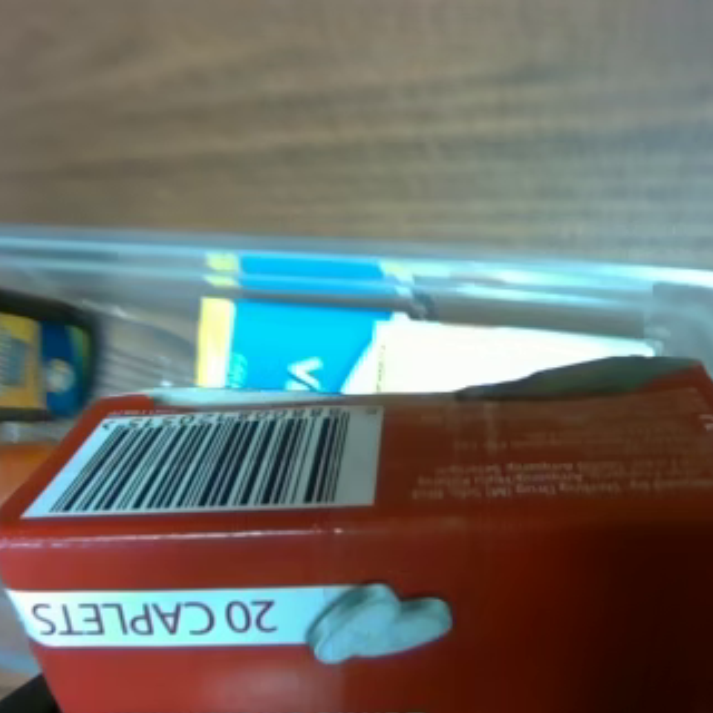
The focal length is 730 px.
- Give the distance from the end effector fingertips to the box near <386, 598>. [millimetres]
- The distance separating the box near <386, 598> from the fingertips is 42 millimetres.
